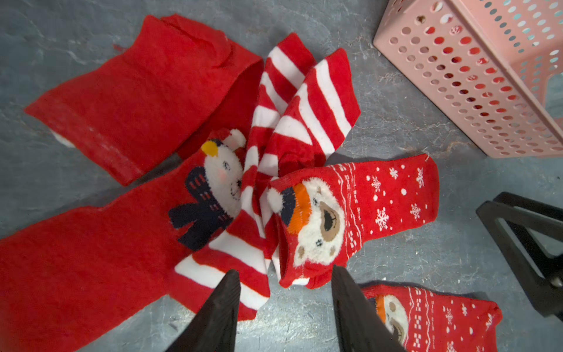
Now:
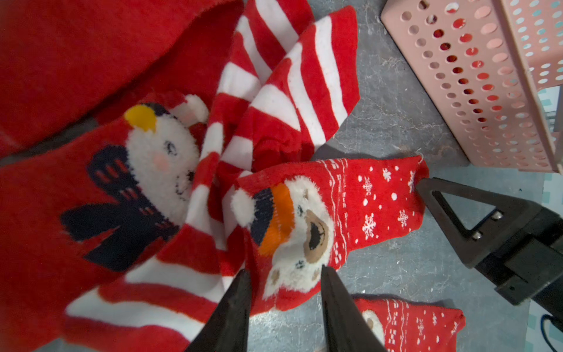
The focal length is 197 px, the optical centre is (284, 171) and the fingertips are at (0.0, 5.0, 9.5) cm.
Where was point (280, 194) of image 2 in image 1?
[299, 190]
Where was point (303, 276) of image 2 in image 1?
[323, 252]
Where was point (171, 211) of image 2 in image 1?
[229, 207]
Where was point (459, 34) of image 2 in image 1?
[441, 48]
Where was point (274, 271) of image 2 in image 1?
[300, 247]
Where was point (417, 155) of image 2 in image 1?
[423, 153]
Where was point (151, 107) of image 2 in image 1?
[214, 141]
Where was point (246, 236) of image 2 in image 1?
[278, 220]
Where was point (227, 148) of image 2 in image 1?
[260, 162]
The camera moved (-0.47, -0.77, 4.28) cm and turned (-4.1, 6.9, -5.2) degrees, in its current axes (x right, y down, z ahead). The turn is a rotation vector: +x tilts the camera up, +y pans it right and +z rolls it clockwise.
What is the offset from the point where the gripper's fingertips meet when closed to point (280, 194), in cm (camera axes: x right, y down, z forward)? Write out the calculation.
In image 1: (299, 190)
Lens distortion: small
Corrected for the turn = (299, 190) rotated by (4.1, -6.9, 5.2) degrees = (274, 176)
Shift in y = 176 - 194 = -18 px
Pixels from centre = 176 - 171 = 5 px
Depth = (focal length * move down - pixels from centre * move ahead) / shift = (197 * (-0.77) - 5 * 4.28) / (-18) = (-151.69 - 21.4) / (-18) = -173.09 / (-18) = 9.6 cm
Right of the camera = (x - centre x) * depth / focal length = (280 - 284) * 9.6 / 197 = -0.2 cm
Down from the camera = (y - centre y) * depth / focal length = (194 - 171) * 9.6 / 197 = 1.1 cm
Offset = (right, down, depth) - fingertips = (-0.2, 1.1, 9.6) - (0.0, 5.0, 9.5) = (-0.2, -3.9, 0.1) cm
Between the fingers? no
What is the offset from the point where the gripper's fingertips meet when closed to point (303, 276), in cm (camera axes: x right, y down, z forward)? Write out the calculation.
In image 1: (323, 252)
Lens distortion: small
Corrected for the turn = (323, 252) rotated by (4.1, -6.9, 5.2) degrees = (292, 237)
Shift in y = 237 - 276 = -39 px
Pixels from centre = 237 - 171 = 66 px
Depth = (focal length * move down - pixels from centre * move ahead) / shift = (197 * (-0.77) - 66 * 4.28) / (-39) = (-151.69 - 282.48) / (-39) = -434.17 / (-39) = 11.1 cm
Right of the camera ~ 1.1 cm
Down from the camera ~ 5.6 cm
Offset = (right, down, depth) - fingertips = (1.1, 5.6, 11.1) - (0.0, 5.0, 9.5) = (1.1, 0.6, 1.6) cm
Between the fingers? maybe
